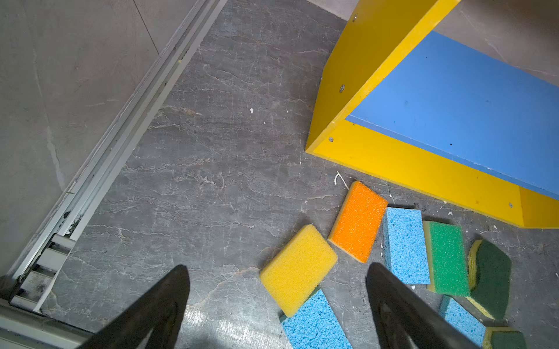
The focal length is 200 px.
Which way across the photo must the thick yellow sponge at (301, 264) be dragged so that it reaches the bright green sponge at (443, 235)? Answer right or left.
Right.
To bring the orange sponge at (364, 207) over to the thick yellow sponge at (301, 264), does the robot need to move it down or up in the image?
Down.
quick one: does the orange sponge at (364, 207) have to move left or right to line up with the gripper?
Left.
